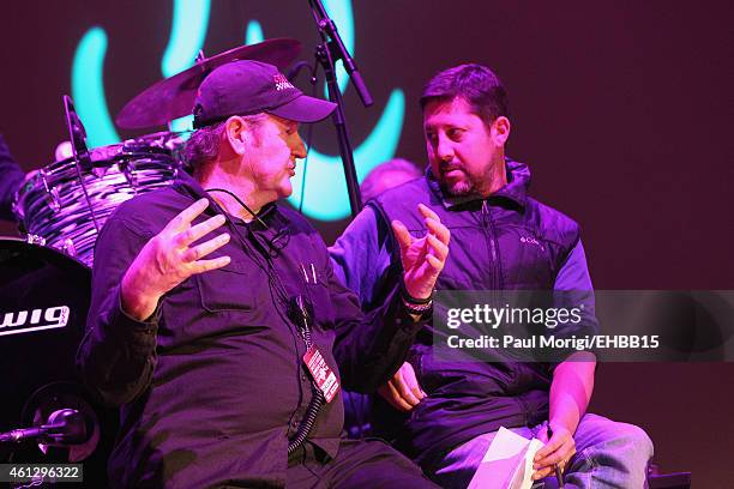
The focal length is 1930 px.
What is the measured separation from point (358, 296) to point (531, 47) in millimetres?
3680

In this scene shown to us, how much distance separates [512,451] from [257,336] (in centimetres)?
72

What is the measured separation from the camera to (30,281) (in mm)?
5180

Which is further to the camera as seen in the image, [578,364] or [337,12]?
[337,12]

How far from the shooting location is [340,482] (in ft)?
15.4

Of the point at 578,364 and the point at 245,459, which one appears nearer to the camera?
the point at 245,459

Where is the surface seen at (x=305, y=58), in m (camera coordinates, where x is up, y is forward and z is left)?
(0.83, 8.61, 0.28)

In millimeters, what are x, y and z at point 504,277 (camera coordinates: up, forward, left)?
(-102, 5961, -424)

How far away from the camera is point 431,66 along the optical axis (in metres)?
9.02

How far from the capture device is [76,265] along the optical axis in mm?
5137

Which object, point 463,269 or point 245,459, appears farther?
point 463,269

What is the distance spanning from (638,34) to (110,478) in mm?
5482

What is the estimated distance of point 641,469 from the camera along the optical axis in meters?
5.29

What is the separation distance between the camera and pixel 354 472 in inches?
188

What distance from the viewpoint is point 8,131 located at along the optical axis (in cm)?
781

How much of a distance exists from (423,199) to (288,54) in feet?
3.11

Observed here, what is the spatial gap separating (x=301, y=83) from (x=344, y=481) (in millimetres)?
4173

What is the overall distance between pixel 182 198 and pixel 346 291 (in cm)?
76

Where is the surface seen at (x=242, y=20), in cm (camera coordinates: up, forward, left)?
(98, 847, 54)

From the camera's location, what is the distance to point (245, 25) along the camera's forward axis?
27.8ft

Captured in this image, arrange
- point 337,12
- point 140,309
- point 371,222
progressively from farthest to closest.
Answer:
point 337,12, point 371,222, point 140,309

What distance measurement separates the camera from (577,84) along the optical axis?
9258 mm

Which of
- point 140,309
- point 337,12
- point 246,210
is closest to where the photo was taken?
point 140,309
